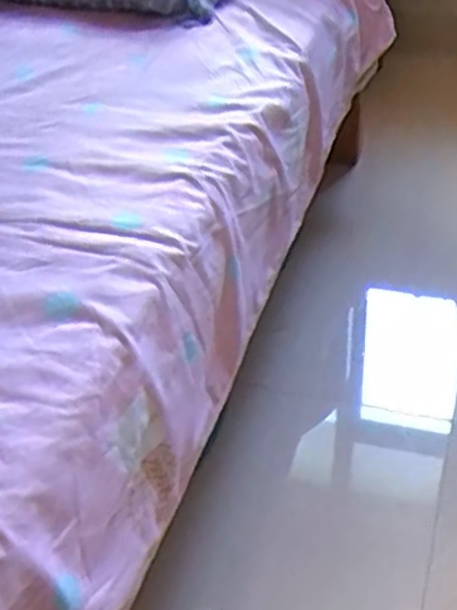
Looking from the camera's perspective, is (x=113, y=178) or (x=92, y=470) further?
(x=113, y=178)

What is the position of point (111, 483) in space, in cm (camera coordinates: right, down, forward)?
(-10.5, 16.1, 68.2)

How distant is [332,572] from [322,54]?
0.82 m

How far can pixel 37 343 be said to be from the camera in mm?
716

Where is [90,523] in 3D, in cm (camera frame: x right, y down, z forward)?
(-11.9, 18.8, 64.7)

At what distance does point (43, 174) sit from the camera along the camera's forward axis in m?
0.93

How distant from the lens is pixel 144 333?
75.2cm

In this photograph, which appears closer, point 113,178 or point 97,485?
point 97,485

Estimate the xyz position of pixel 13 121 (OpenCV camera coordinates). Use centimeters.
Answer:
(-28.3, -24.0, 103.5)

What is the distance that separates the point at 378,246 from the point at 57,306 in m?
1.22

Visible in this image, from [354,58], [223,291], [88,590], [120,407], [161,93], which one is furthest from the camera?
[354,58]

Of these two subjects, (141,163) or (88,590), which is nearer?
(88,590)

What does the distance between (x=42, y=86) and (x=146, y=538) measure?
2.273 ft

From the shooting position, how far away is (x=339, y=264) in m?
1.79

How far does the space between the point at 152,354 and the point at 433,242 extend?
1.25m

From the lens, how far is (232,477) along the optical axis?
110.3cm

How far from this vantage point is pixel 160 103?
1.09 meters

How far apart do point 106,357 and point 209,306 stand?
0.594ft

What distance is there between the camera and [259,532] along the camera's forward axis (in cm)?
101.5

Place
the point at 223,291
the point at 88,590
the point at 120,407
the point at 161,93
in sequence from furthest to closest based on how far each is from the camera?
the point at 161,93, the point at 223,291, the point at 120,407, the point at 88,590

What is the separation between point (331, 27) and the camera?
1.30 m

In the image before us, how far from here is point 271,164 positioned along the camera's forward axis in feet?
3.32

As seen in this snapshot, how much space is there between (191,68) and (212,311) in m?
0.43
